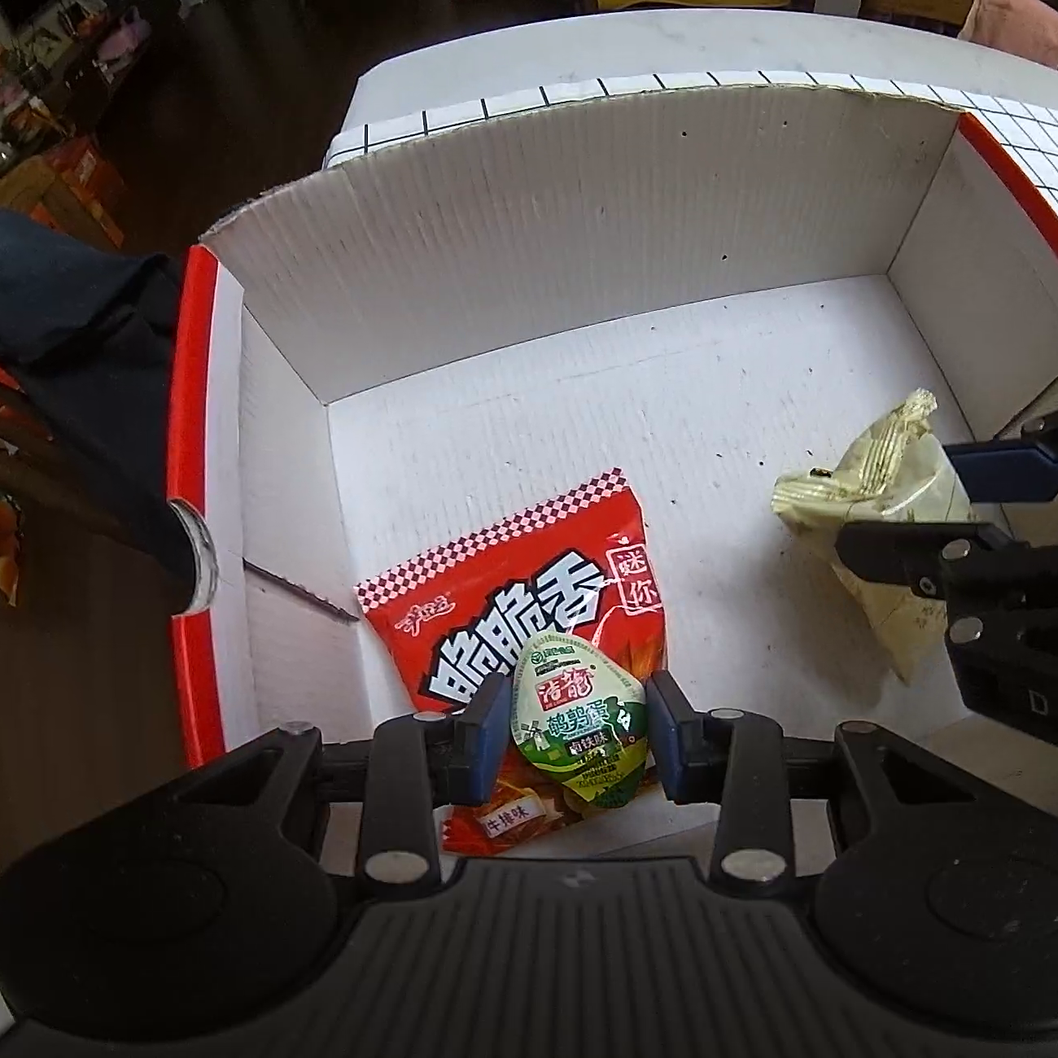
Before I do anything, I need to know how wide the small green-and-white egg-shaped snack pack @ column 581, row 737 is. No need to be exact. 0.04 m.
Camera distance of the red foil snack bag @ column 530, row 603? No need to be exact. 0.18 m.
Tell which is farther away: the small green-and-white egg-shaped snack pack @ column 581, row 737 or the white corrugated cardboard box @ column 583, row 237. The white corrugated cardboard box.
